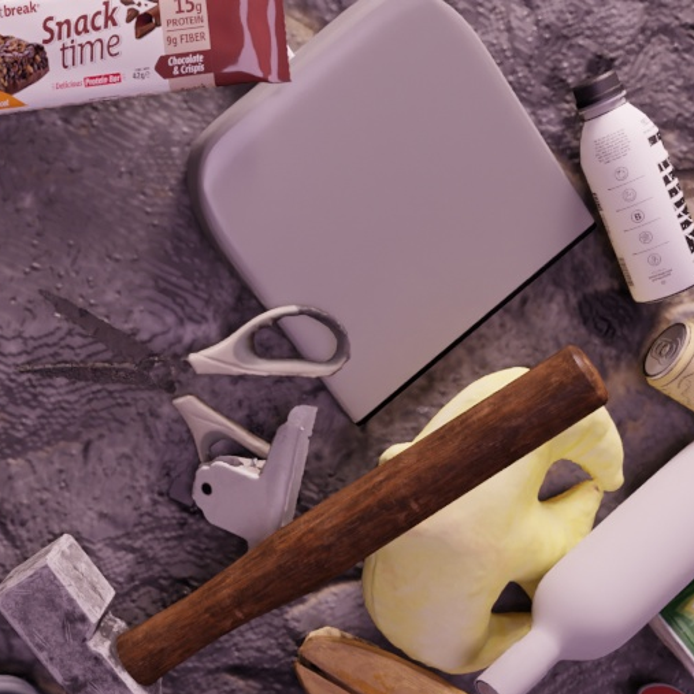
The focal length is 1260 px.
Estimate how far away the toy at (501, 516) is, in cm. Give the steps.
Edges: (603, 406), (434, 669)
Physical size ≈ 16.1 cm
Size in the image = √((603 − 434)² + (669 − 406)²) = 313 px
Depth = focal length × physical size ÷ size in the image = 1260 × 16.1 ÷ 313 = 64.8 cm
